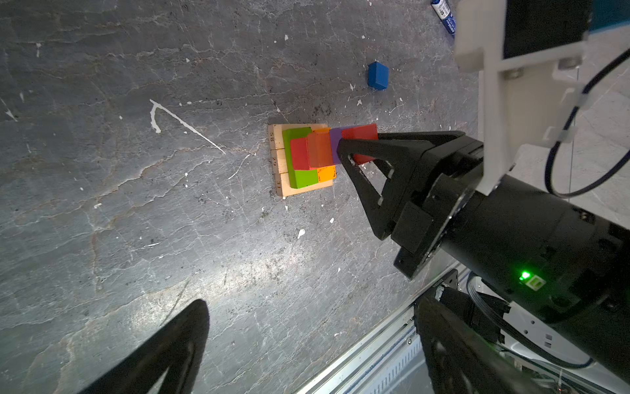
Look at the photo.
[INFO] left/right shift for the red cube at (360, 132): 41mm to the right
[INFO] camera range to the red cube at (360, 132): 186mm
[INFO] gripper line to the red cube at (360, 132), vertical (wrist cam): 42mm up
